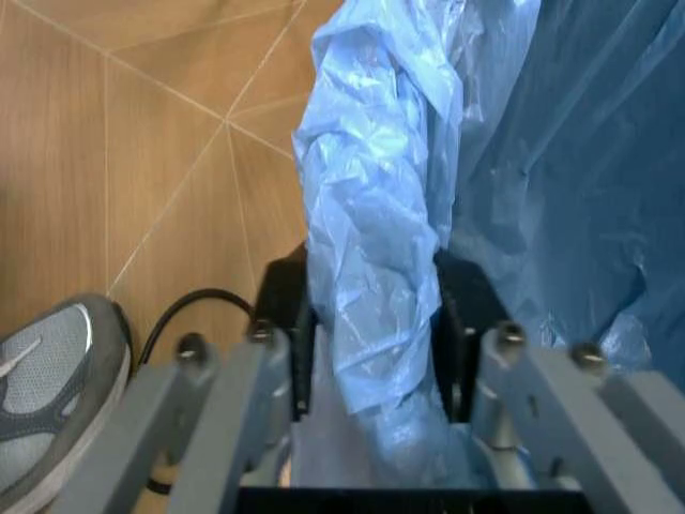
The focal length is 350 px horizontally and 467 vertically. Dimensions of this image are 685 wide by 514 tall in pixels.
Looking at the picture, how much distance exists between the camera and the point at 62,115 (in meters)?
0.419

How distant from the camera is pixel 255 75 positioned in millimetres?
444

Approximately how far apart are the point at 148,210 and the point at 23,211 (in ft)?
0.448

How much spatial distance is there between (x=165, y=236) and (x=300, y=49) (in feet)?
0.820

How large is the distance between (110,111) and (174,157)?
0.346ft

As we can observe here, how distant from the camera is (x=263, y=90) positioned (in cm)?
43.4

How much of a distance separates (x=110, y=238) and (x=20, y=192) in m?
0.121

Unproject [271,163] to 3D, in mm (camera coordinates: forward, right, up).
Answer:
(395, -78, 82)

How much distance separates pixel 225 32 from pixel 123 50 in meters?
0.134

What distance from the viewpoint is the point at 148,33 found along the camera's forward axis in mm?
472

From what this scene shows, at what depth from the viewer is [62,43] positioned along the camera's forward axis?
1.524ft

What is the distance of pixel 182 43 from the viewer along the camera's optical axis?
464 mm

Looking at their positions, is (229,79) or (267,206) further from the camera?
(229,79)

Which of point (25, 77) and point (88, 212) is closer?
point (88, 212)

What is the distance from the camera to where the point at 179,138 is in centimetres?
40.8

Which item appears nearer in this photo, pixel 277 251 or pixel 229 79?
pixel 277 251

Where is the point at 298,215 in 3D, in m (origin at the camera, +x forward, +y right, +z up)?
(0.374, -0.045, 0.035)

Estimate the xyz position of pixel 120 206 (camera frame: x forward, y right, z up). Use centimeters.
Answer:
(37.4, -23.8, 4.3)

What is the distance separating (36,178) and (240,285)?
26.0cm

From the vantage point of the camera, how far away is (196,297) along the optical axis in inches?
13.28

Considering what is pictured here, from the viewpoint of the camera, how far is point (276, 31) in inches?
18.59
